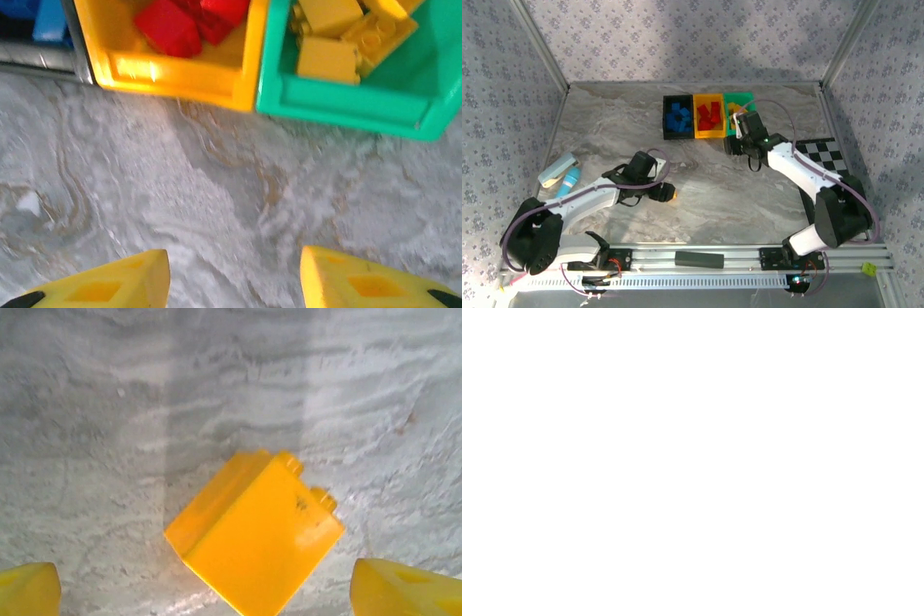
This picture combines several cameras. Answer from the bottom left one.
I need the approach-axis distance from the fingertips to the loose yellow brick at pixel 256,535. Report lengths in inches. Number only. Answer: 0.5
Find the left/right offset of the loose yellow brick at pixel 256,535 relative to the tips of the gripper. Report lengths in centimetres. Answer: right by 1.5
